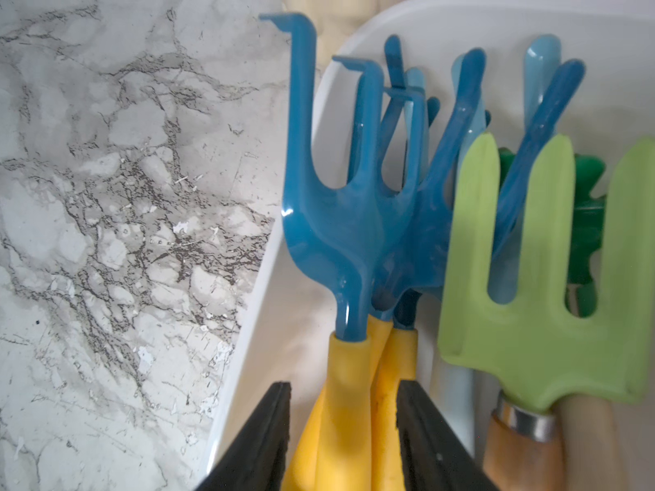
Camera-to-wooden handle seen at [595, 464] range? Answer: around 3.7 inches
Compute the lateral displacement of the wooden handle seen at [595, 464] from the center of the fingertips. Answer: right by 3.5 inches
